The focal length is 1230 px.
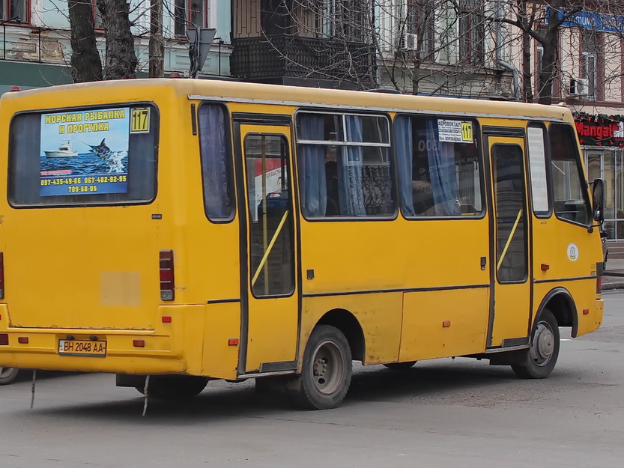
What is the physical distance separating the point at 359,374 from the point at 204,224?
4511 mm

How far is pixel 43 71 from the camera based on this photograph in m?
27.6

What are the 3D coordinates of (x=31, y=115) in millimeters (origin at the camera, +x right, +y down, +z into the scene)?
(-2367, -1000, 10340)

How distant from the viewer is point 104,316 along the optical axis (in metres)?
9.76

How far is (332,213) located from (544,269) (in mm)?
3237

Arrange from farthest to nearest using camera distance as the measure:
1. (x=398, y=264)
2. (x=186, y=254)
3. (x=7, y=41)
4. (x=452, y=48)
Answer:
1. (x=452, y=48)
2. (x=7, y=41)
3. (x=398, y=264)
4. (x=186, y=254)

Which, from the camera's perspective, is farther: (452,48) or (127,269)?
(452,48)

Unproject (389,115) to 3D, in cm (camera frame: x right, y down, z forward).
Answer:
(71, -109, 1133)

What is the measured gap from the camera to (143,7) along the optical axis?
27.0 m

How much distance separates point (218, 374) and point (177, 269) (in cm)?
90

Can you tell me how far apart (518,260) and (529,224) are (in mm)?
427

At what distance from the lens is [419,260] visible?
11485 millimetres

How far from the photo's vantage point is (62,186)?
1011 centimetres

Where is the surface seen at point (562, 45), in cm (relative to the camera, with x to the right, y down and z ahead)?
(841, -633, 4120)

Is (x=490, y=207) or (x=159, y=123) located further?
(x=490, y=207)

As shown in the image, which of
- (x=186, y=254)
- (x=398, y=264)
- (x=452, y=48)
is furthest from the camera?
(x=452, y=48)

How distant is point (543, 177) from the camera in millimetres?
13107

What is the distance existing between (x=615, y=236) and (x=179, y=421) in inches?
1340

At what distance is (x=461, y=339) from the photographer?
1197cm

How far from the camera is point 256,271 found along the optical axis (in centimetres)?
993

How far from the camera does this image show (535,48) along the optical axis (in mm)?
39373

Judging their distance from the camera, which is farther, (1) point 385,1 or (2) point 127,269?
(1) point 385,1

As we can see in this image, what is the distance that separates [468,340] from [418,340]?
2.54 feet
